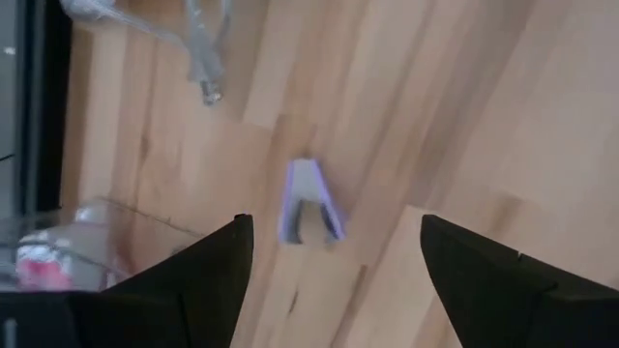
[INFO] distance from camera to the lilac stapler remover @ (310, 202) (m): 0.199
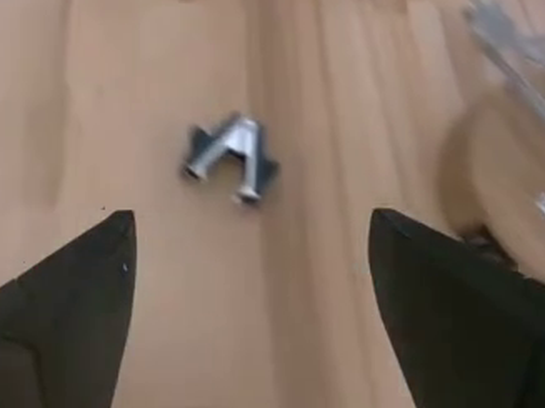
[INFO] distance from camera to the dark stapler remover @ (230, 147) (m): 0.304
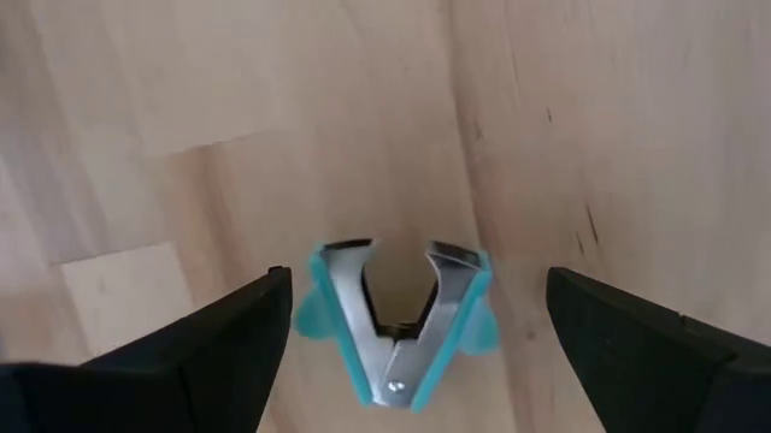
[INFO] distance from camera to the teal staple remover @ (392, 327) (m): 0.108
